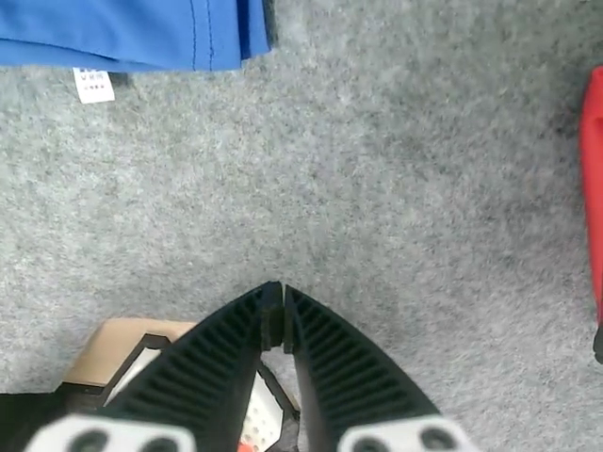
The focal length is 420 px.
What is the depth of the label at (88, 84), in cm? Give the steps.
Actual span ~ 1.6 cm
Endpoints: (76, 86), (110, 82)
Span in the image = sqrt((110 - 76)**2 + (86 - 82)**2) = 34 px
Depth = focal length * actual span / span in the image = 420 * 1.6 / 34 = 19.8 cm
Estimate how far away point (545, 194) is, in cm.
18.9
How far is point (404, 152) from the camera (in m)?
0.181
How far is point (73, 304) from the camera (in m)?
0.241
